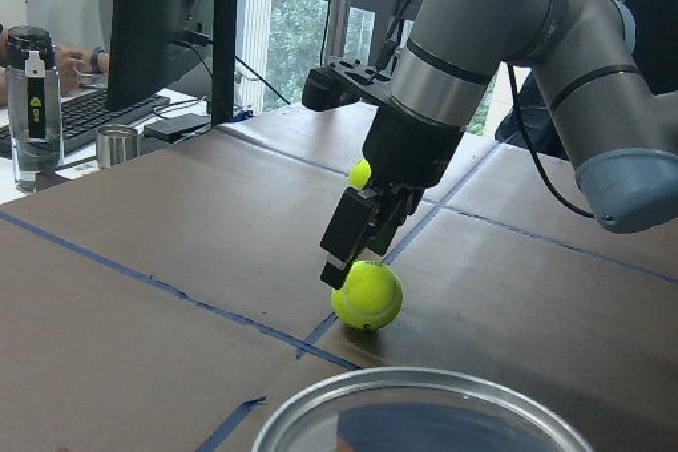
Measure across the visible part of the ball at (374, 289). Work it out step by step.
True size ≈ 6.5 cm
Opposite edges: (348, 325), (390, 269)
Apparent size = sqrt((390 - 348)^2 + (325 - 269)^2) = 70 px
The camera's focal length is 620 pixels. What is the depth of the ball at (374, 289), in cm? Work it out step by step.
Depth = focal length * true size / apparent size = 620 * 6.5 / 70 = 57.6 cm
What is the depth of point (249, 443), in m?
0.450
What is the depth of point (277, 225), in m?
0.764
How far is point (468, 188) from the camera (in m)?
0.985
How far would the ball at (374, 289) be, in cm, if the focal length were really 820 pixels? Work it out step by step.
Depth = focal length * true size / apparent size = 820 * 6.5 / 70 = 76.1 cm
